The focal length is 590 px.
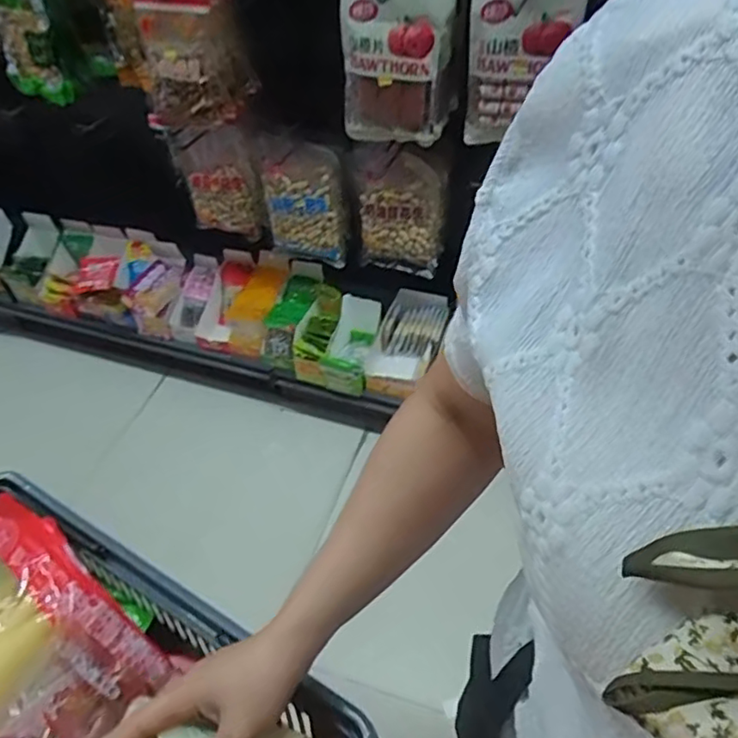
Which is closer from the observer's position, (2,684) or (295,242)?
(2,684)

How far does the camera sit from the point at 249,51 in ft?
3.39

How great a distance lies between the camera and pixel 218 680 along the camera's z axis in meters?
0.39

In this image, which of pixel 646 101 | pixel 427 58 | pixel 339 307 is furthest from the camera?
pixel 339 307

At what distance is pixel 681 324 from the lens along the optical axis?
0.560ft

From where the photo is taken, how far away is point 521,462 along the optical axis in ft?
0.66

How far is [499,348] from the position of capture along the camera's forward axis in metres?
0.22

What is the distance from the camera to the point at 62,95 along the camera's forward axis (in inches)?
46.57

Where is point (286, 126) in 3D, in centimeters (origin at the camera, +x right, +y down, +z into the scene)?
(-17.4, -51.3, 125.5)

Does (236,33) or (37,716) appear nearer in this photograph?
(37,716)

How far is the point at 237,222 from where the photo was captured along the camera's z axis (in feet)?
4.38

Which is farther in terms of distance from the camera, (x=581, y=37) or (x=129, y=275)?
(x=129, y=275)

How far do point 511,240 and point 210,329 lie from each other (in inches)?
54.20

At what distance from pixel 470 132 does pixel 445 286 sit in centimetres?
49.7

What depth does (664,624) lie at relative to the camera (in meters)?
0.16

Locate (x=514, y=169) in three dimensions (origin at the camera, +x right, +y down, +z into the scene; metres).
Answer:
(0.057, -0.078, 0.234)

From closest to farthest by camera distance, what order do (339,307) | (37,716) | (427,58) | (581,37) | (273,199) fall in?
(581,37), (37,716), (427,58), (273,199), (339,307)

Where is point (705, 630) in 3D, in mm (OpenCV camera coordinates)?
(82, 64, 144)

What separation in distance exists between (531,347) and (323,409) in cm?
129.4

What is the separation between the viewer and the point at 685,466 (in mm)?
165

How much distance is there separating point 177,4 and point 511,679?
1070mm

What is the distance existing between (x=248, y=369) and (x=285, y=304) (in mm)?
182

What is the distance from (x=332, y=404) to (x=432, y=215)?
523 mm
